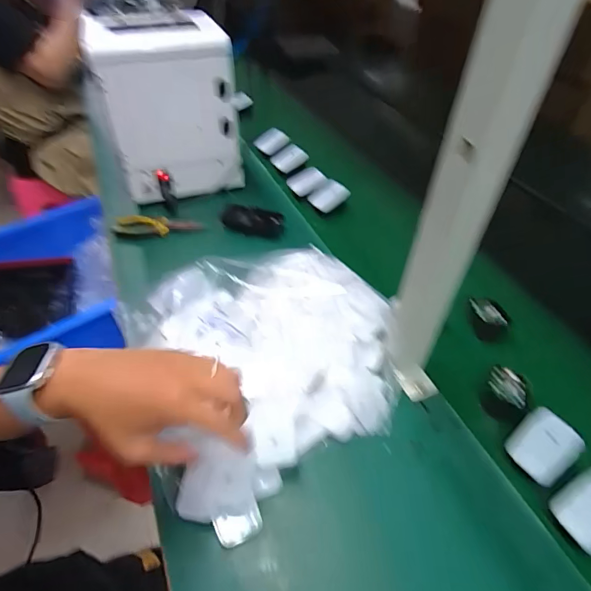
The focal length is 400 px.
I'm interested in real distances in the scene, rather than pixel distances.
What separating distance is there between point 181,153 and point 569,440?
2.412 feet

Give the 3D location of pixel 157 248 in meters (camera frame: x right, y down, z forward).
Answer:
(-0.246, -0.084, 0.711)

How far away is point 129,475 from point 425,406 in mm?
891

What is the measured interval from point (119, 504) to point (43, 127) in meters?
1.134

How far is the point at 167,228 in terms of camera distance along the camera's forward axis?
0.708 m

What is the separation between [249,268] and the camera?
563 mm

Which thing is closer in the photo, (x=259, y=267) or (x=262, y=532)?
(x=262, y=532)

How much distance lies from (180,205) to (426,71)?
3.693 feet

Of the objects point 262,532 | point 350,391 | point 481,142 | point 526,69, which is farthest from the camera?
point 350,391

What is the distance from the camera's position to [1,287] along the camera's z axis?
91.1 cm

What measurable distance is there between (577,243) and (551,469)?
425 mm

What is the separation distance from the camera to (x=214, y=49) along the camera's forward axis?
629 mm

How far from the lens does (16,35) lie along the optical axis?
48.06 inches

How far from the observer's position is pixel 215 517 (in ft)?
1.236

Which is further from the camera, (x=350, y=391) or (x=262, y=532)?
(x=350, y=391)

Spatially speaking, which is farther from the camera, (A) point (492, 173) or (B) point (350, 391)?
(B) point (350, 391)

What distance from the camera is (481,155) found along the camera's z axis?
323 mm

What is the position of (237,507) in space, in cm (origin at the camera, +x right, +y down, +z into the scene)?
(-5.6, 20.4, 38.2)

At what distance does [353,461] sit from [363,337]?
0.146m

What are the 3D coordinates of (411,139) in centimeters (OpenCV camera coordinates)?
(47.1, -63.2, 161.6)

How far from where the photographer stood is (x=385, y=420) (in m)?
0.454

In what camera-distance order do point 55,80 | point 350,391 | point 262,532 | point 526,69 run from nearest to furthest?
point 526,69 → point 262,532 → point 350,391 → point 55,80

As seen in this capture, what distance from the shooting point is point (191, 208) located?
739 millimetres
